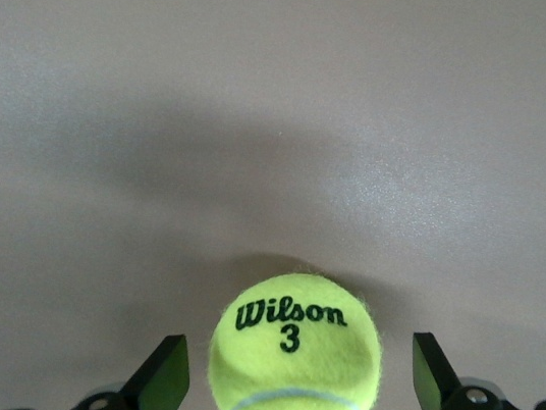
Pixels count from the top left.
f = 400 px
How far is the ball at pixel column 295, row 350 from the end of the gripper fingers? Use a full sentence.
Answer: The Euclidean distance from the gripper fingertips to the ball at pixel column 295, row 350 is 3.2 centimeters.
